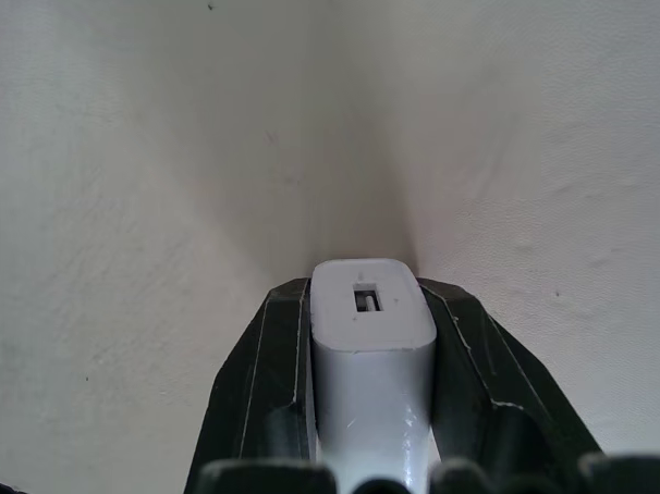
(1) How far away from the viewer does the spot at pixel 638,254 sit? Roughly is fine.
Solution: Approximately 100 millimeters.
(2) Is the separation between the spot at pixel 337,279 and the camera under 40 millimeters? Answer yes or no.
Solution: No.
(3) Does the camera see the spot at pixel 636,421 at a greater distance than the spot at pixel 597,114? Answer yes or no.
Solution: Yes.
